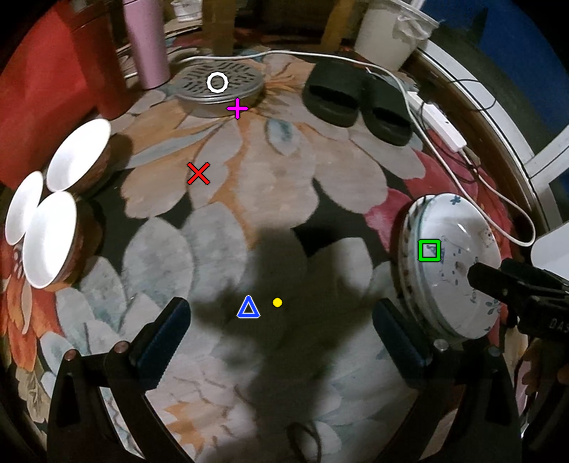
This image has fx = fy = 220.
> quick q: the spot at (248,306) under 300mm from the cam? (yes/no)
Yes.
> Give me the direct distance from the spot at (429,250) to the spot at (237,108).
309mm.
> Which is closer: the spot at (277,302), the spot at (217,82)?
The spot at (277,302).
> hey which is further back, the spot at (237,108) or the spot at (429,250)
The spot at (237,108).
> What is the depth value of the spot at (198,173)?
231mm.
